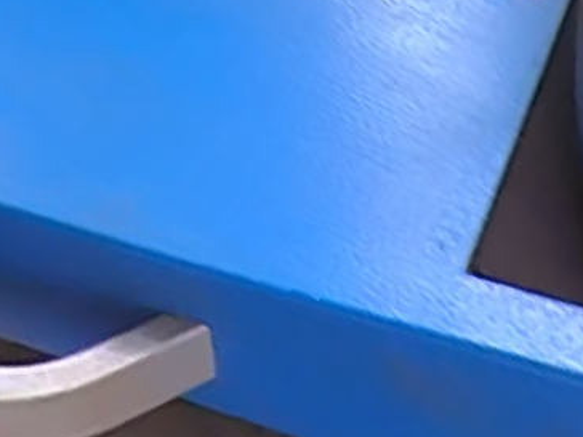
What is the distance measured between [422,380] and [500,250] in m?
0.026

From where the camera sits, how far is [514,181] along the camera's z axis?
0.196m

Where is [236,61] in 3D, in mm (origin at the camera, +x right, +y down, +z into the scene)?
(-14, -39, 265)

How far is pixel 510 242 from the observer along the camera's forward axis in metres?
0.187

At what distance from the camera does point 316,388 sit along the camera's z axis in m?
0.202

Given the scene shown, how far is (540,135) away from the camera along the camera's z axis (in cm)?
20.3

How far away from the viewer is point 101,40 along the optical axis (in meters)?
0.256

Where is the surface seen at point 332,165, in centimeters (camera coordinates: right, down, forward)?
(1.0, -1.3, 25.4)

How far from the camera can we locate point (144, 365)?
0.638 ft

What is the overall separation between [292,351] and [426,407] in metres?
0.026

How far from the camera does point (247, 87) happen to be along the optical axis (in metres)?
0.264

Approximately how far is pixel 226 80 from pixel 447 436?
110 millimetres

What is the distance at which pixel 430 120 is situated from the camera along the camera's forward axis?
0.831ft

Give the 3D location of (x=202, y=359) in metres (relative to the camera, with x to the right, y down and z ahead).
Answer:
(-0.016, 0.026, 0.202)

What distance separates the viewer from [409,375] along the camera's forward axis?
0.614ft
